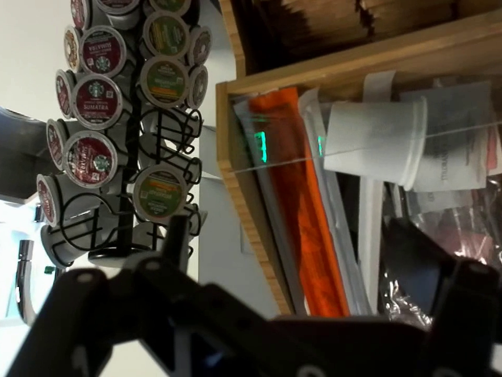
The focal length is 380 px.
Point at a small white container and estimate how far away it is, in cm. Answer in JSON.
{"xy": [375, 140], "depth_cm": 18.7}
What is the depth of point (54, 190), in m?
0.336
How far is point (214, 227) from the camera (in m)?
0.748
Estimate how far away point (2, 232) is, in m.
1.441
